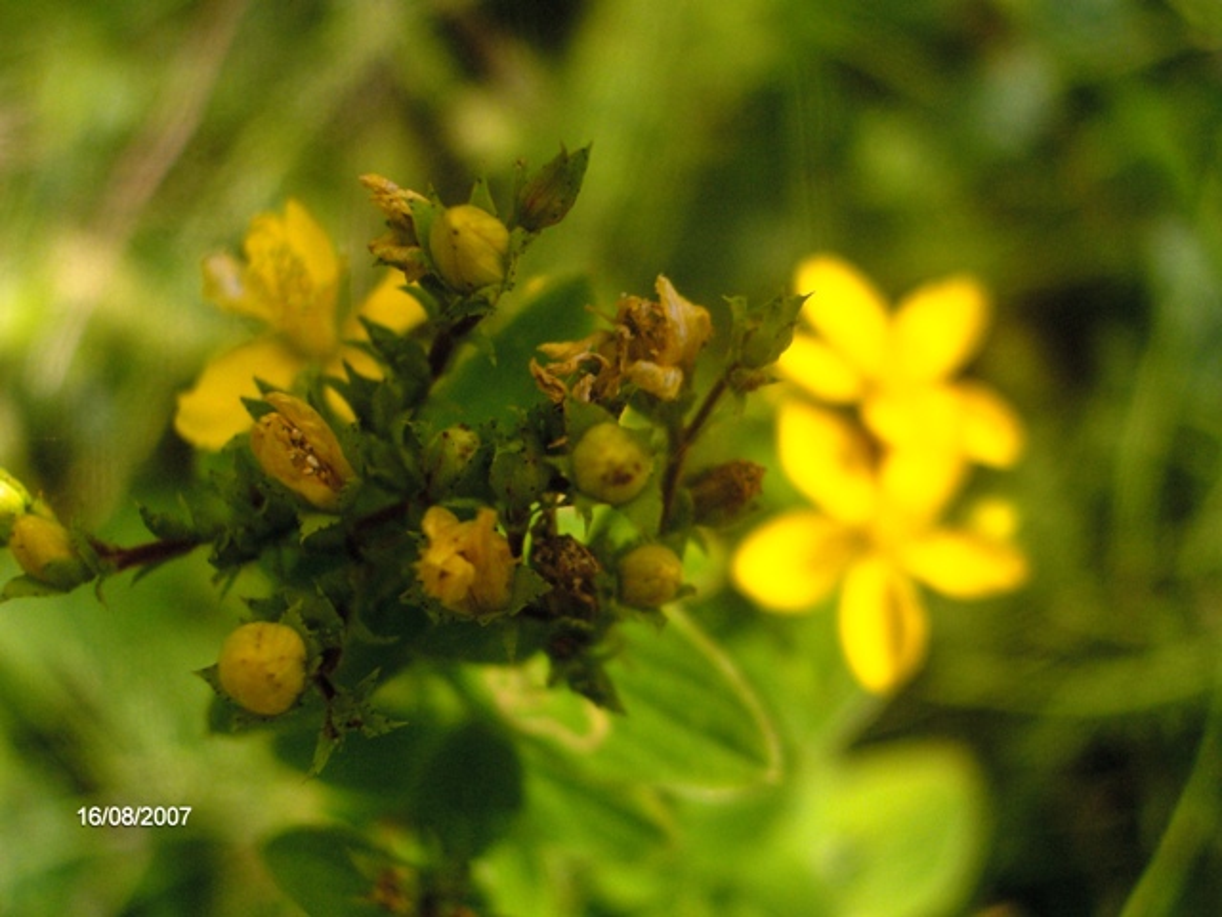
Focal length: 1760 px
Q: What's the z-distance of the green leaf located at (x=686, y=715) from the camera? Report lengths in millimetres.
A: Estimated at 118 millimetres.
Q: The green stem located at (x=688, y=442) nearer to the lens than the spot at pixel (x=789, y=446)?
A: yes
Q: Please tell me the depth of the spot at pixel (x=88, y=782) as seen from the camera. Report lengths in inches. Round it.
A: Maybe 6 inches.
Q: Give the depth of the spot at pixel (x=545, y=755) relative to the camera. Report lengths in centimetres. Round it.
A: Roughly 12 centimetres.
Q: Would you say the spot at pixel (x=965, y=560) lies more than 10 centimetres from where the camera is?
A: yes
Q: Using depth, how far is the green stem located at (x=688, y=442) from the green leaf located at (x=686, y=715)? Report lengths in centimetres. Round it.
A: I'd say 2 centimetres.
